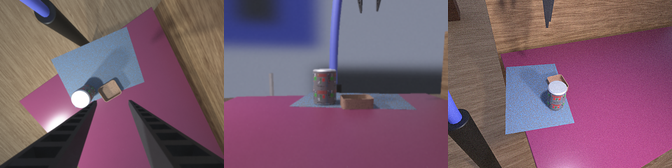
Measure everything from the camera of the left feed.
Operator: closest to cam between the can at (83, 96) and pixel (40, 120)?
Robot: That's the can at (83, 96).
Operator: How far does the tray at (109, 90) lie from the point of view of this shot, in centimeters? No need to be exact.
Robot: Maybe 42 cm.
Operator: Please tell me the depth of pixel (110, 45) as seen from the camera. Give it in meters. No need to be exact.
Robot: Estimated at 0.38 m.
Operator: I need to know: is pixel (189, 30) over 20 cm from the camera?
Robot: yes
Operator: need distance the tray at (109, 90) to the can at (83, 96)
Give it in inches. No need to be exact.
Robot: Straight line: 6 in.
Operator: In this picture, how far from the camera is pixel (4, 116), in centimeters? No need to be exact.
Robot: I'd say 138 cm.
